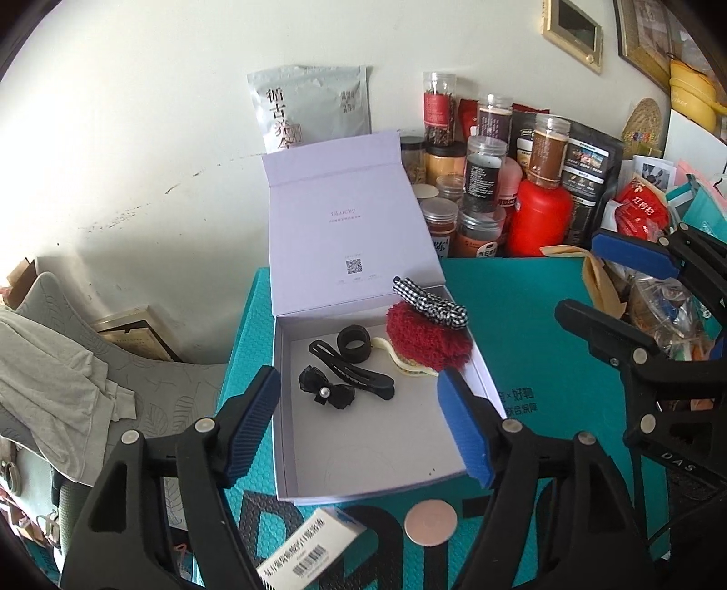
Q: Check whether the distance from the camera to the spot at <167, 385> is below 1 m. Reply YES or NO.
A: YES
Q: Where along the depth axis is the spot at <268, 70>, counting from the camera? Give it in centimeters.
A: 33.2 cm
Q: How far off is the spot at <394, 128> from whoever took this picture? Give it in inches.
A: 18.1 in
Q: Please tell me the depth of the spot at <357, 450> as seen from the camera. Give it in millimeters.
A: 272 mm
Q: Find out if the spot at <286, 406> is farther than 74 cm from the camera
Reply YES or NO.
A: NO
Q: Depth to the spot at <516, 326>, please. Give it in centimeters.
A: 35.9 cm
